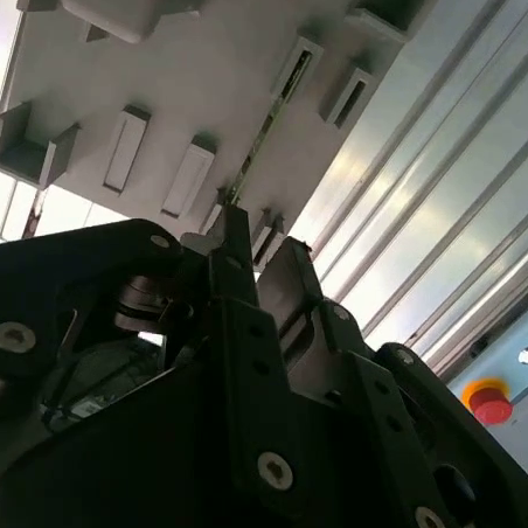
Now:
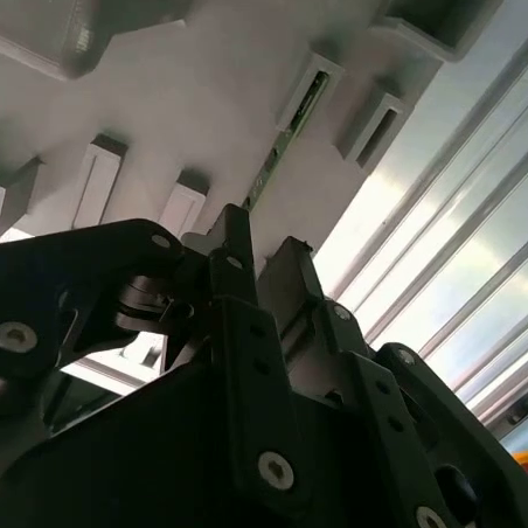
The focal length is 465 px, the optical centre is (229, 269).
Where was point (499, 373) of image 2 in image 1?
[462, 314]
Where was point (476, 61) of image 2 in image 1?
[429, 44]
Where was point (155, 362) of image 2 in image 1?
hidden
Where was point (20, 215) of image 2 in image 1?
[61, 173]
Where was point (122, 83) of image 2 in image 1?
[147, 62]
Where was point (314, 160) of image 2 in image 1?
[302, 125]
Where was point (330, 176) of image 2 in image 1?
[314, 139]
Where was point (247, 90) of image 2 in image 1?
[247, 68]
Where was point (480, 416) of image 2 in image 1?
[448, 355]
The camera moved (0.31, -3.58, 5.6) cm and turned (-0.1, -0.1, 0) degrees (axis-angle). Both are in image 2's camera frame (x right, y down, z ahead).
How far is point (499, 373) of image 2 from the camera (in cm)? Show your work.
In image 1: (462, 314)
Lens distortion: small
With the camera's turn undone = (462, 314) rotated by (0.1, 0.1, 0) degrees = (463, 313)
Shift in y = 313 - 373 = -60 px
Pixels from centre = 313 - 269 = 44 px
Depth = (focal length × move down - pixels from centre × move ahead) / shift = (465 × (-3.58) - 44 × 5.6) / (-60) = (-1664.7 - 246.4) / (-60) = -1911.1 / (-60) = 31.9 cm
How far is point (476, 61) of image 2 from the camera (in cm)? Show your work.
In image 1: (429, 44)
Lens distortion: small
With the camera's turn undone = (429, 44) rotated by (0.1, 0.1, 0) degrees = (430, 43)
Shift in x = 430 - 476 = -46 px
Pixels from centre = 430 - 229 = 201 px
Depth = (focal length × move right - pixels from centre × move ahead) / shift = (465 × 0.31 - 201 × 5.6) / (-46) = (144.15 - 1125.6) / (-46) = -981.45 / (-46) = 21.3 cm
